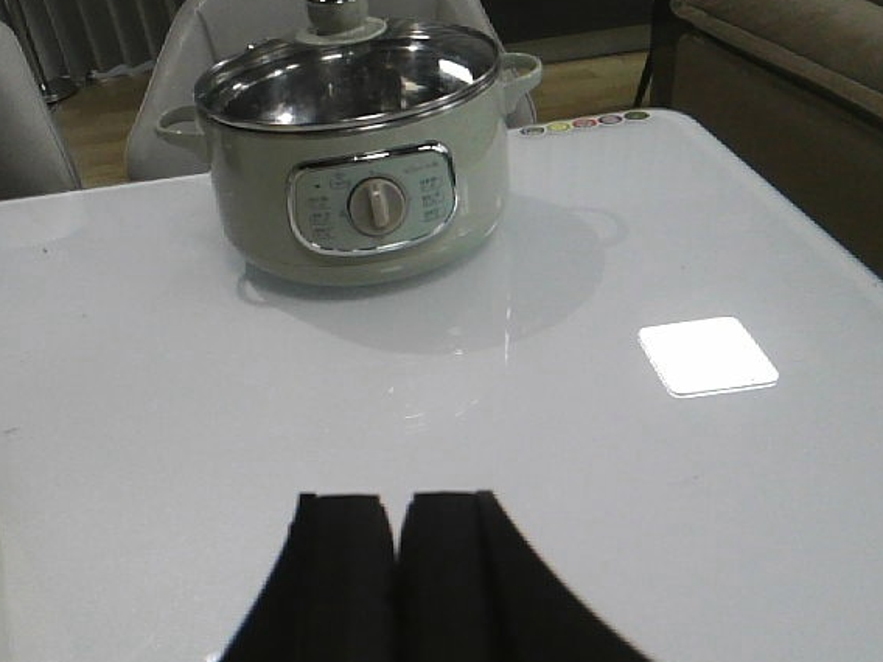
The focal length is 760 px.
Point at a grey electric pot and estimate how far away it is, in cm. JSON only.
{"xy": [353, 135], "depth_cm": 50.8}
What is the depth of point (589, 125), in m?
0.813
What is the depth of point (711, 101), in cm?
148.1
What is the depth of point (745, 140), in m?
1.390
